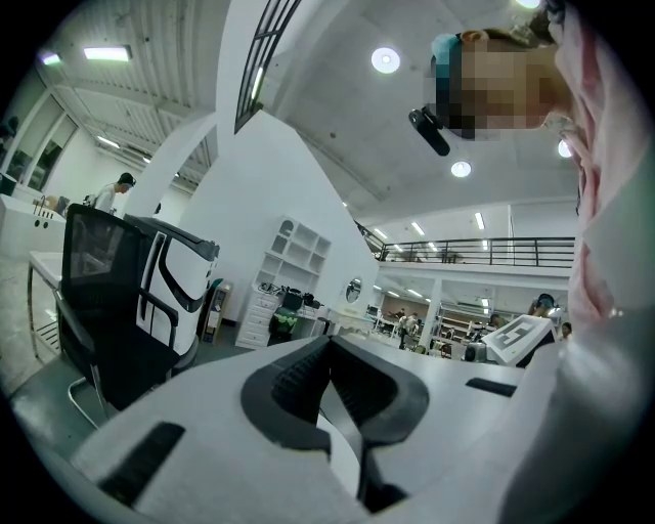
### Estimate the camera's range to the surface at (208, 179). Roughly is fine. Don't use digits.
one hundred seventy-five centimetres

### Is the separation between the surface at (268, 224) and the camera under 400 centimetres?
yes

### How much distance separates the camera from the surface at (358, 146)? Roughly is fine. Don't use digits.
four hundred sixty-seven centimetres

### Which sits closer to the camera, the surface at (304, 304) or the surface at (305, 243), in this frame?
the surface at (304, 304)

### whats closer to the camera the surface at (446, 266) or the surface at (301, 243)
the surface at (301, 243)

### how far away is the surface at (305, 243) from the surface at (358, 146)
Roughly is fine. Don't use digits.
four hundred sixty-two centimetres

